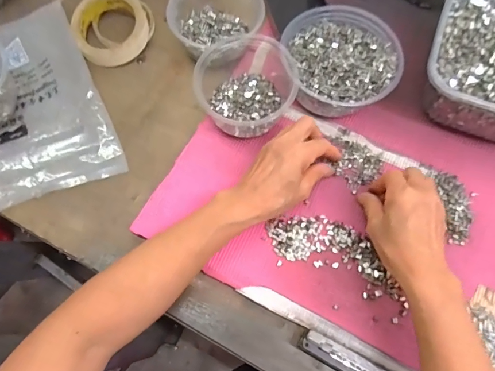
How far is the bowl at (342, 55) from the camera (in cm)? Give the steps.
Endpoints: (280, 42), (400, 43)
Actual span ≈ 14.6 cm
Span in pixels = √((400 − 280)² + (43 − 42)²) = 120 px
Focal length ≈ 360 px
Distance from the camera = focal length × actual span / span in pixels = 360 × 14.6 / 120 = 43.8 cm
